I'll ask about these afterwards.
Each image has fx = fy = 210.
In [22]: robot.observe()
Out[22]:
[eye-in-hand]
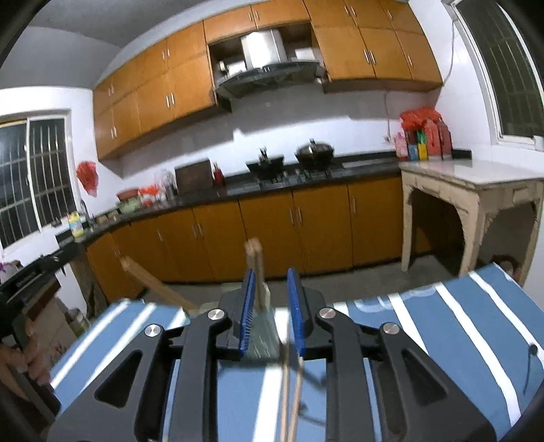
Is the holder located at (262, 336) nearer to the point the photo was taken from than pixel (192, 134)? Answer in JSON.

{"value": true}

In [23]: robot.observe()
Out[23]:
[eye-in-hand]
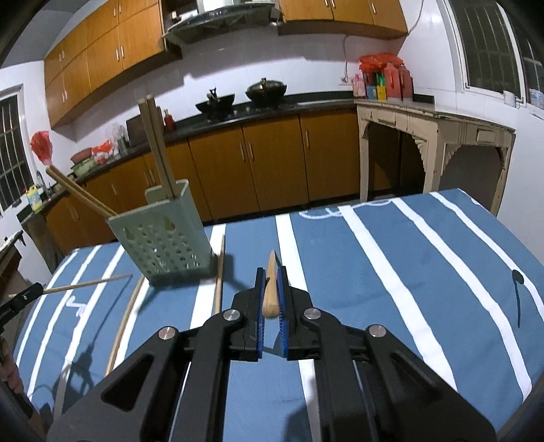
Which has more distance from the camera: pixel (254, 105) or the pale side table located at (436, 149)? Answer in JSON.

{"value": "pixel (254, 105)"}

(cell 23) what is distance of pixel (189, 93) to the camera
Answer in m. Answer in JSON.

{"value_m": 1.55}

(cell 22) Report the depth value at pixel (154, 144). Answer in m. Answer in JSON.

{"value_m": 2.00}

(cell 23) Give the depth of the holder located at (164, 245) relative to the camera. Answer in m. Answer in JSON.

{"value_m": 0.27}

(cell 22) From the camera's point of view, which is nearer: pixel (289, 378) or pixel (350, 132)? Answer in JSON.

{"value": "pixel (289, 378)"}

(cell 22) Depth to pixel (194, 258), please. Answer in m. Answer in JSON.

{"value_m": 1.68}

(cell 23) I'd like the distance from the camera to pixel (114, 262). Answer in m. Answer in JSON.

{"value_m": 0.38}

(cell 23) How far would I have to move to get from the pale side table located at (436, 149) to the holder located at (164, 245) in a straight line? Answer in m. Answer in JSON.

{"value_m": 0.87}

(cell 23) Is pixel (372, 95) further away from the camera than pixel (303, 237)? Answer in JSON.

{"value": true}

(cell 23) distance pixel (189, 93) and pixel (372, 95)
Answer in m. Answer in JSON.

{"value_m": 1.65}

